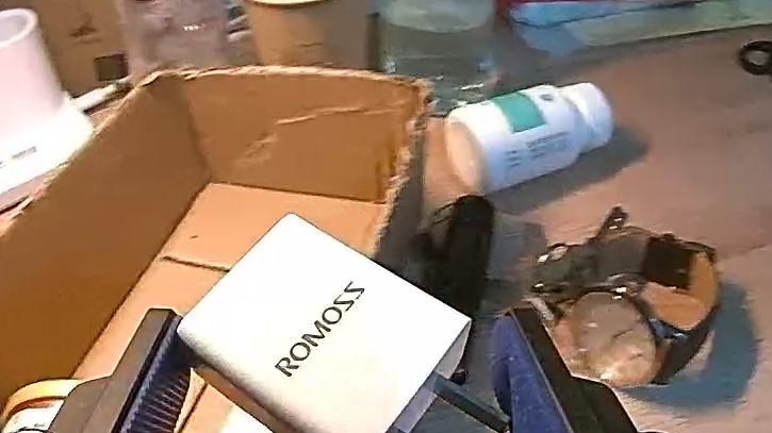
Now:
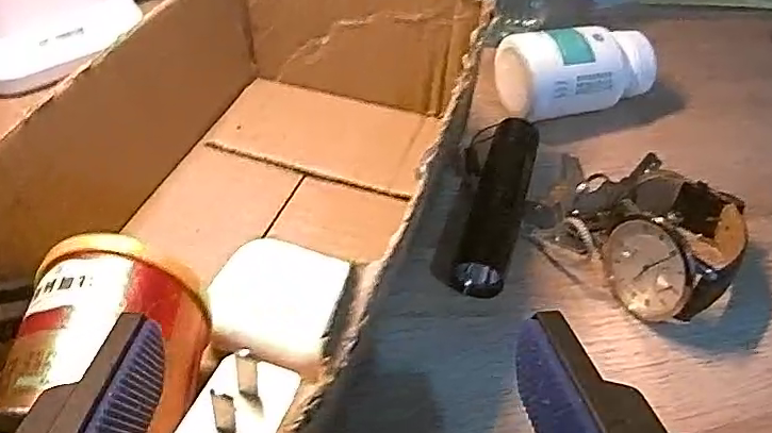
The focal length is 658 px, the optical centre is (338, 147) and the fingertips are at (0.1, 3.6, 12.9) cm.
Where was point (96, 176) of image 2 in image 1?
[54, 306]
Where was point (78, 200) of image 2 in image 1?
[37, 334]
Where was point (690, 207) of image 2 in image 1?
[658, 263]
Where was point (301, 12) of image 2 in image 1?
[242, 114]
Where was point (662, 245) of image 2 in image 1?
[627, 314]
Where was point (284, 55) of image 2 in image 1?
[232, 159]
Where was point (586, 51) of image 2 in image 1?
[535, 115]
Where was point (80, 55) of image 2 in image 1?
[35, 176]
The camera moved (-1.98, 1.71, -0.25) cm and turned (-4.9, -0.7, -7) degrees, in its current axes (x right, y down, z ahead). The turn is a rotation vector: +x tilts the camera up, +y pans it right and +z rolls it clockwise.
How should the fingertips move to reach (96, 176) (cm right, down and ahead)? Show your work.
Same point in image 1: (54, 306)
Lens distortion: too large to triangulate
Depth by eye ≈ 23.7 cm
Right of the camera ≈ -9.2 cm
Down from the camera ≈ 1.1 cm
From the fingertips = (right, down, depth) - fingertips = (-9.2, 1.1, 23.7) - (0.1, 3.6, 12.9) = (-9.3, -2.5, 10.8) cm
Would closing now pinch that exact spot? no
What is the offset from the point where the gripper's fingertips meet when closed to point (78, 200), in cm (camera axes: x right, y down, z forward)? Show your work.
Same point in image 1: (37, 334)
Lens distortion: too large to triangulate
Depth by eye ≈ 22.9 cm
Right of the camera ≈ -9.6 cm
Down from the camera ≈ 1.9 cm
From the fingertips = (right, down, depth) - fingertips = (-9.6, 1.9, 22.9) - (0.1, 3.6, 12.9) = (-9.7, -1.7, 10.0) cm
Would closing now pinch that exact spot? no
